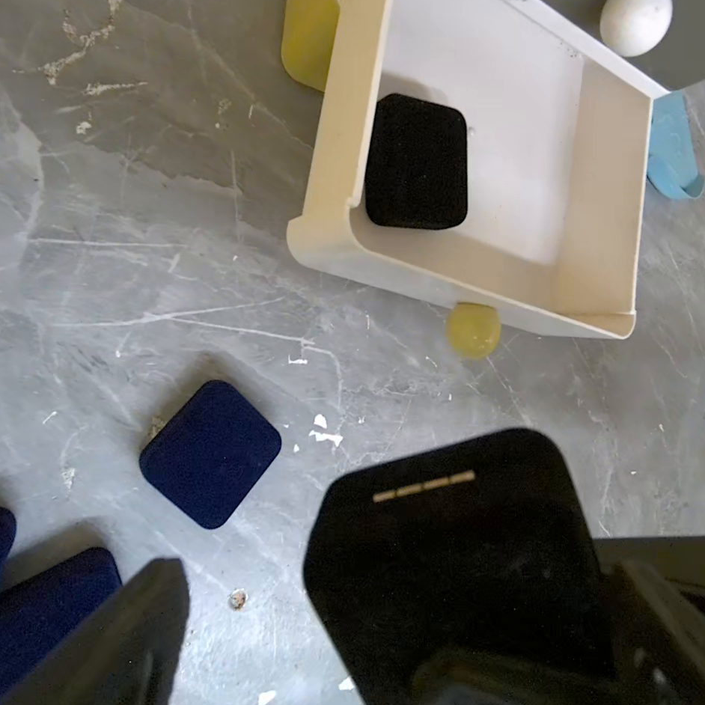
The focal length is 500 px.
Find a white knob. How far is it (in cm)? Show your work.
Pixel: (639, 5)
Endpoints: (606, 1), (666, 31)
Size in pixels = √((666 − 606)² + (31 − 1)²) = 67 px
Actual size ≈ 2.9 cm
Depth = focal length × actual size ÷ size in pixels = 500 × 2.9 ÷ 67 = 21.6 cm
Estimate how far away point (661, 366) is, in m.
0.554
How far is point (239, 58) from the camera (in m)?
0.306
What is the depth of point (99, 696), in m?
0.071
